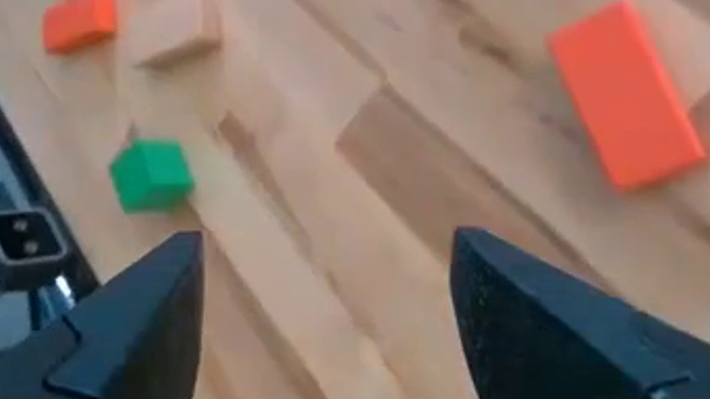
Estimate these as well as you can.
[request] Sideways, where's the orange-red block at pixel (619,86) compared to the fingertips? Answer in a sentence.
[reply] The side offset from the fingertips to the orange-red block at pixel (619,86) works out to 108 millimetres right.
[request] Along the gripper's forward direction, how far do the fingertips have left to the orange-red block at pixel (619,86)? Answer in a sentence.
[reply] Looking down the gripper's axis, the fingertips are behind the orange-red block at pixel (619,86) by 126 millimetres.
